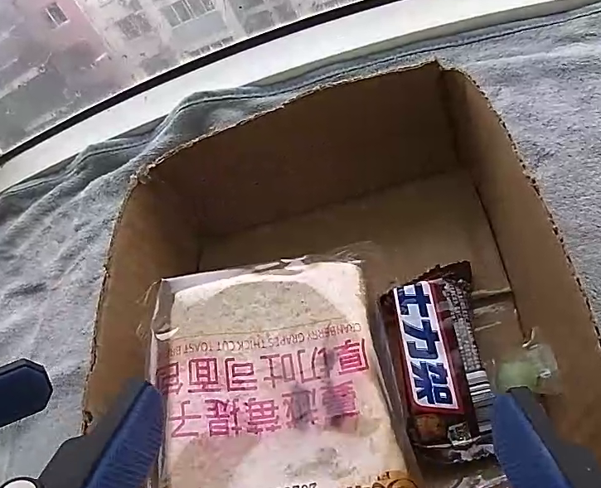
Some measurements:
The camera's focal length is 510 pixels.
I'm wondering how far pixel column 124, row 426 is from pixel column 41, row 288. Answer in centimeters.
Estimated: 28.0 centimeters.

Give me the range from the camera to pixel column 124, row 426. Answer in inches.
Estimated at 3.7 inches.

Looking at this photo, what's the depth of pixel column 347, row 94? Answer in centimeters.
Around 22.2 centimeters.

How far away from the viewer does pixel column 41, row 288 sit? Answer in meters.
That's 0.330 meters.

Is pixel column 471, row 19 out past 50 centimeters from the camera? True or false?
False

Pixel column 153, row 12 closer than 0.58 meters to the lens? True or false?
True

